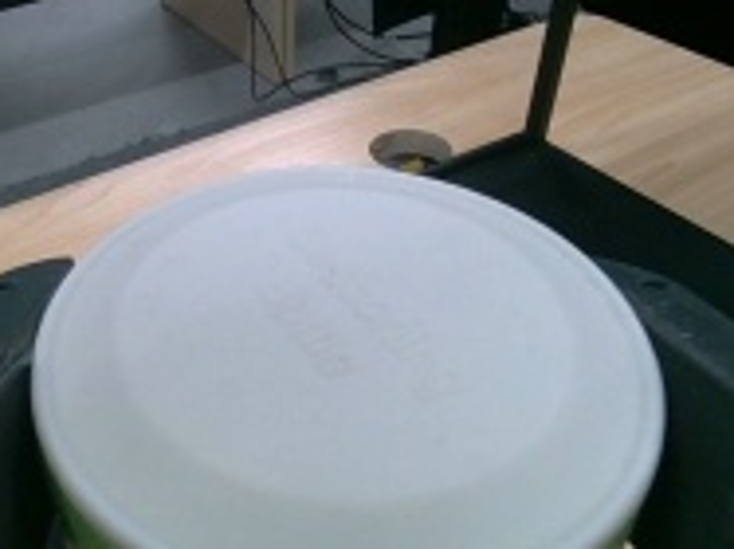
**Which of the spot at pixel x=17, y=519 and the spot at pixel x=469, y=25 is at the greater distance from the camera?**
the spot at pixel x=469, y=25

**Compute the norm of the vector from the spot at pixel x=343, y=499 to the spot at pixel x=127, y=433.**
1.9 centimeters

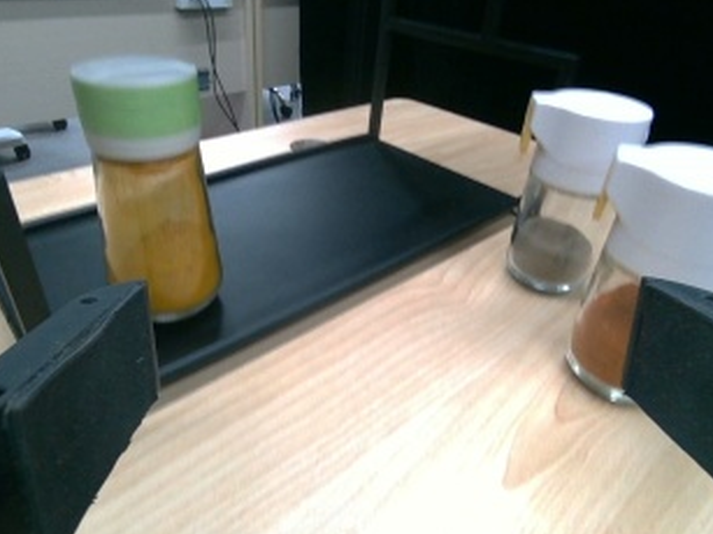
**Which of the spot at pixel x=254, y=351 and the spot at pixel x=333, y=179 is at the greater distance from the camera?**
the spot at pixel x=333, y=179

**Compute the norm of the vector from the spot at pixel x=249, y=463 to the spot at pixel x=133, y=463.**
5.6 centimeters

